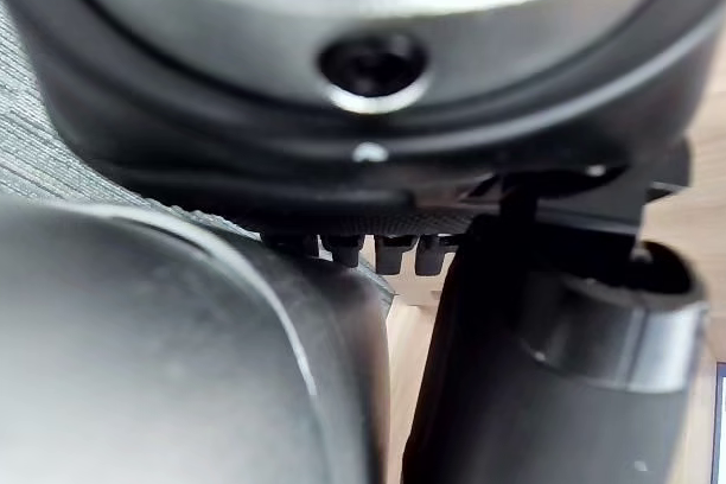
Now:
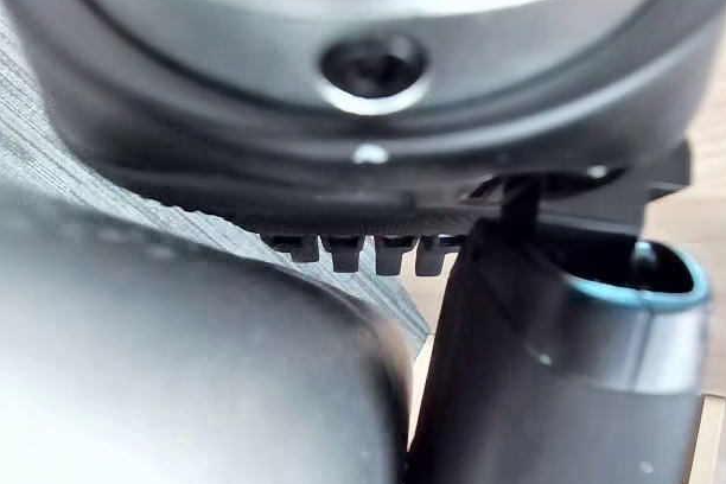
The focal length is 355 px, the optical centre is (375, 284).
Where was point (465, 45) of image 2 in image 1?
moved
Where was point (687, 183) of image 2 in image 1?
on the gripper
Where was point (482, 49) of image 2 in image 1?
moved
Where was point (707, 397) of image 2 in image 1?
hidden
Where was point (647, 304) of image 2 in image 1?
moved
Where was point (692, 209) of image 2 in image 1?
hidden
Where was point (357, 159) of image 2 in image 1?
moved
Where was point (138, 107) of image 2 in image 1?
on the gripper
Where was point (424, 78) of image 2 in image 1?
moved
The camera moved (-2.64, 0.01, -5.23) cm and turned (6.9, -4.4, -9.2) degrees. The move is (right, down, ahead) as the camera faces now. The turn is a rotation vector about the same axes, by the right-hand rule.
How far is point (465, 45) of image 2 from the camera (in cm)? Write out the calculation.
In image 1: it moved, so can't triangulate
Depth ≈ 4.2 cm
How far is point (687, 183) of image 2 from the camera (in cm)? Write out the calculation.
In image 1: it moves with the camera, so can't triangulate
Depth ≈ 5.4 cm
